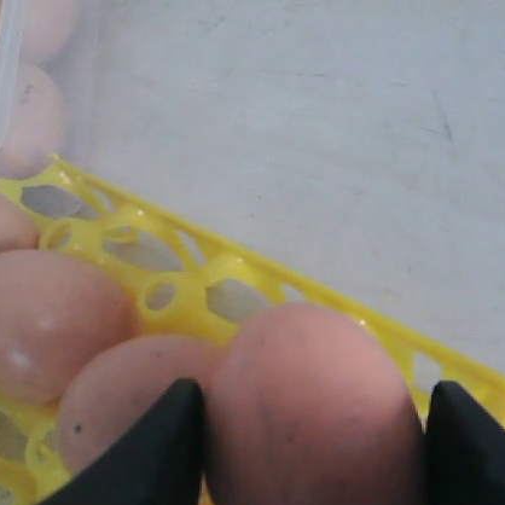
(1) Which way, up or down in the wrist camera picture, should the jaws move so they point straight at the smooth pinkish-brown egg @ column 311, row 350? Tell me briefly.
Solution: Up.
